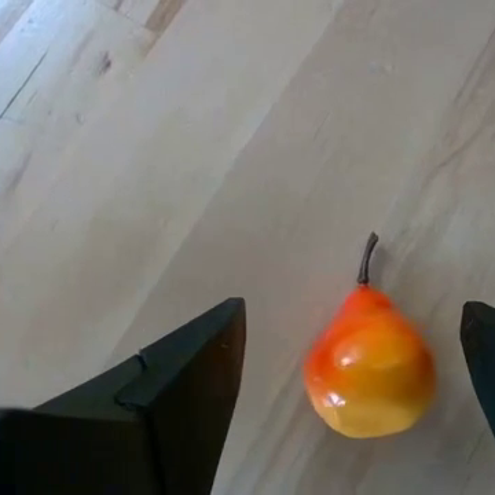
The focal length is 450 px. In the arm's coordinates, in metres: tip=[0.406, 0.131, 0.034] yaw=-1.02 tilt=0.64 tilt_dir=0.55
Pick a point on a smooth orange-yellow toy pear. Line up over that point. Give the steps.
Smooth orange-yellow toy pear: at (371, 365)
Going straight down, the gripper lands at: (356, 328)
Gap right in the image ~ 0.003 m
Gap up in the image ~ -0.009 m
Image right, in the arm's axes = (cos(yaw), sin(yaw)) = (cos(-1.02), sin(-1.02)) = (0.523, -0.852)
Image up, in the arm's axes = (-sin(yaw), cos(yaw)) = (0.852, 0.523)
Move = gap right * image right + gap up * image up = 0.003 * (0.523, -0.852) + (-0.009) * (0.852, 0.523) = (-0.006, -0.007) m
New position = tip + move = (0.406, 0.131) + (-0.006, -0.007) = (0.400, 0.124) m
Distance to move = sqrt((-0.006)**2 + (-0.007)**2) = 0.009 m
Lined up before the move (within 0.02 m)? 0.009 < 0.02, so yes
